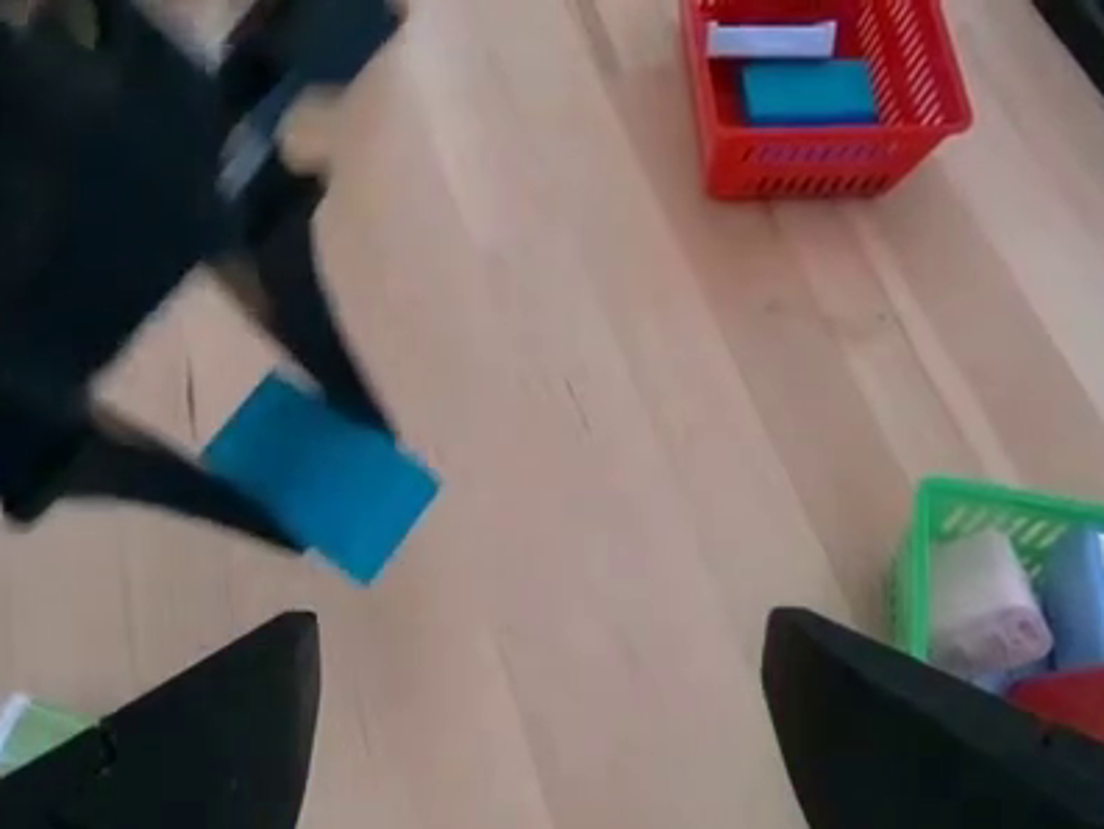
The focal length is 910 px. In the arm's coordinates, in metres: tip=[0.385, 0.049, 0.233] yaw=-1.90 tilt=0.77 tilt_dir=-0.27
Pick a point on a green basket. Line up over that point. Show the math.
Green basket: pixel (1088, 627)
Going straight down, the gripper lands at: (533, 808)
Error right in the image ≈ 0.188 m
Error up in the image ≈ 0.053 m
Image right, in the arm's axes = (cos(yaw), sin(yaw)) = (cos(-1.90), sin(-1.90)) = (-0.323, -0.946)
Image up, in the arm's axes = (-sin(yaw), cos(yaw)) = (0.946, -0.323)
Move = error right × image right + error up × image up = 0.188 × (-0.323, -0.946) + 0.053 × (0.946, -0.323) = (-0.011, -0.195) m
Goal = tip + move = (0.385, 0.049) + (-0.011, -0.195) = (0.374, -0.146) m
Length of the move = √((-0.011)² + (-0.195)²) = 0.195 m
Lined up before the move (within 0.02 m)? 0.195 ≥ 0.02, so no
